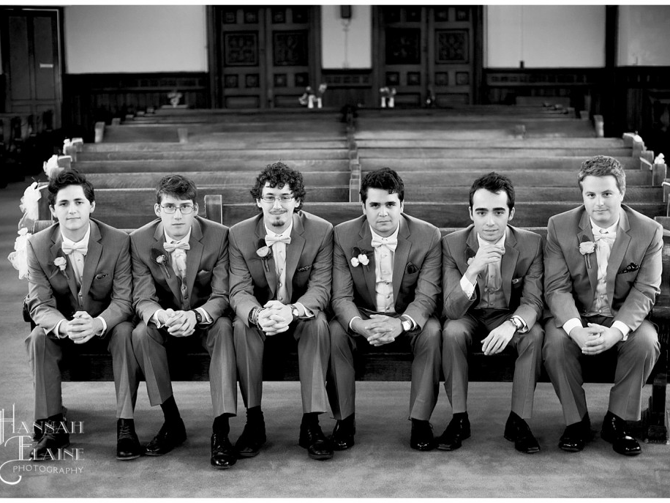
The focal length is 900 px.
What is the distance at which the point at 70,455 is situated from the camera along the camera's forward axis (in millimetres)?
3179

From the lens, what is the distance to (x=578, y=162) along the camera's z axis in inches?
214

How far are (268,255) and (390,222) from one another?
48cm

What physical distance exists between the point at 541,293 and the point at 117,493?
65.6 inches

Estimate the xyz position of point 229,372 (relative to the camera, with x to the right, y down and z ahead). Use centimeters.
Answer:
(-37, 43, 318)

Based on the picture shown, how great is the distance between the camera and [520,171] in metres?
5.10

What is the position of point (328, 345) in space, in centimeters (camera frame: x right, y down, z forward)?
(-3, 34, 325)

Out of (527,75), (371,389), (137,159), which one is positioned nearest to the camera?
(371,389)

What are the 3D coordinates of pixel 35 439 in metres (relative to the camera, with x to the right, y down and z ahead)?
(-1.09, 0.68, 3.28)

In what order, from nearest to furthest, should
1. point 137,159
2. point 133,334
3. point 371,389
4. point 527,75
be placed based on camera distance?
point 133,334, point 371,389, point 137,159, point 527,75

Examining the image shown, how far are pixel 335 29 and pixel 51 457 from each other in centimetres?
1172

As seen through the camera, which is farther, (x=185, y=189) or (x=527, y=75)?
(x=527, y=75)

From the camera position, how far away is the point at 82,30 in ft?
47.0

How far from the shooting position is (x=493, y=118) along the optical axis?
7877mm

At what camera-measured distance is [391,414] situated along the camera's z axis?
11.8ft

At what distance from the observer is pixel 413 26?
46.3 feet

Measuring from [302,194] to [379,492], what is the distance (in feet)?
3.92

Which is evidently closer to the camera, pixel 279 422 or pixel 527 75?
pixel 279 422

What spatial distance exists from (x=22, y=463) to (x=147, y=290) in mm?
746

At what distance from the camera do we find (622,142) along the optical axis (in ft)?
19.1

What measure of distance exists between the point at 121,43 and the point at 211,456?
1213 cm

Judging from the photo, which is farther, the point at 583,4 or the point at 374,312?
the point at 583,4

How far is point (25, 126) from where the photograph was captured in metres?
12.3
